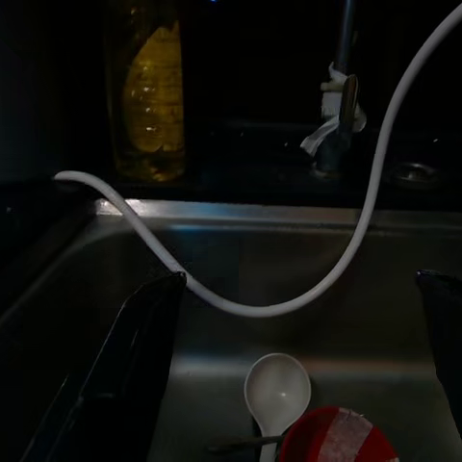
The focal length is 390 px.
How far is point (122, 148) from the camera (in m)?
0.43
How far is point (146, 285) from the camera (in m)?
0.09
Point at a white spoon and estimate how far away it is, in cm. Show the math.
Position in the image: (276, 385)
Edge pixels: (249, 408), (307, 376)
Apparent span = √((307 − 249)² + (408 − 376)²) = 66 px
True span ≈ 7.4 cm
Depth = focal length × true span ÷ apparent span = 390 × 7.4 ÷ 66 = 43.7 cm
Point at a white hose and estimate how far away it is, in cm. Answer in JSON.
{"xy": [208, 294], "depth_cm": 39.1}
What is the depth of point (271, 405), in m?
0.43
